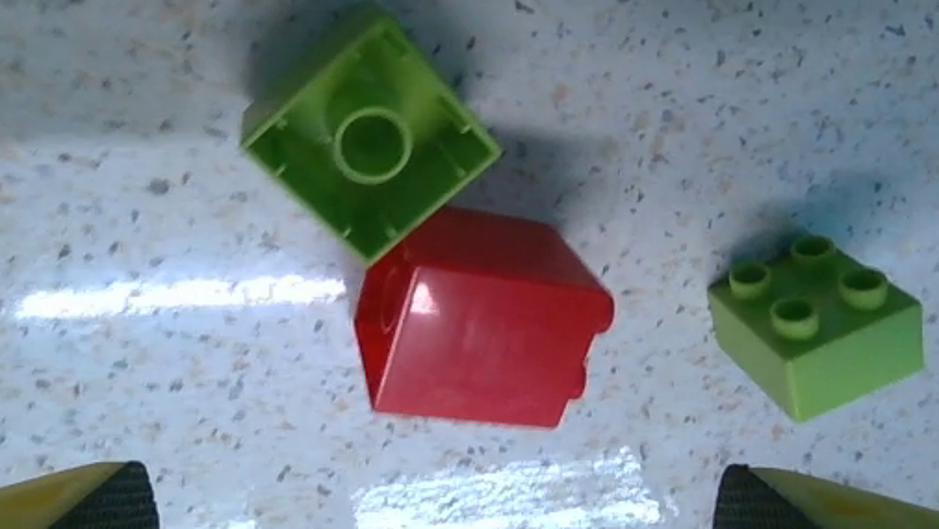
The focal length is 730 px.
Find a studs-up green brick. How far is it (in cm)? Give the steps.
Location: (815, 322)
Edge pixels: (734, 359), (895, 288)
Apparent size = √((895 − 734)² + (359 − 288)²) = 176 px
Physical size ≈ 3.7 cm
Distance from the camera = focal length × physical size / apparent size = 730 × 3.7 / 176 = 15.3 cm
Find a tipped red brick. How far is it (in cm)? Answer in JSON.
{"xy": [481, 318], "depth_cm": 12.9}
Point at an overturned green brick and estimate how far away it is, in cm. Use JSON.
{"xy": [370, 151], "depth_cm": 12.4}
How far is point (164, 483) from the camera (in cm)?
16.8
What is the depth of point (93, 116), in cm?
13.1
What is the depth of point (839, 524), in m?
0.072
